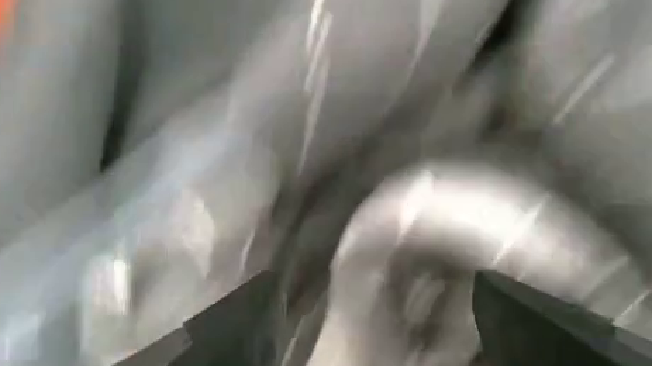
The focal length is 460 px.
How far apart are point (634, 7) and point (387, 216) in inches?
3.27

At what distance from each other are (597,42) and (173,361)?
0.416 ft

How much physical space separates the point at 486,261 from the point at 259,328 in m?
0.063

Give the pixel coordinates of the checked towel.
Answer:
(437, 237)

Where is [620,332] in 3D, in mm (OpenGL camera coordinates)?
(47, -24, -69)

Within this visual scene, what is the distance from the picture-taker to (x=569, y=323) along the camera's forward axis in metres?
0.073

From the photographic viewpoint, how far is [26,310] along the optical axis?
120 mm

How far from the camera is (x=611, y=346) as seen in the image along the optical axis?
6.5 centimetres

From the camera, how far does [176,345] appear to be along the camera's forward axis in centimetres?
6.7

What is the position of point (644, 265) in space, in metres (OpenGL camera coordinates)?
(0.085, -0.022, -0.115)

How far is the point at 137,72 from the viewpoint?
0.199m

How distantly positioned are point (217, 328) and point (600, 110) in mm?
111

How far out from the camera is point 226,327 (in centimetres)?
7.3

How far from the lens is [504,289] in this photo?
0.299 ft

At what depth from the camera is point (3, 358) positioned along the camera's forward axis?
11.7 cm
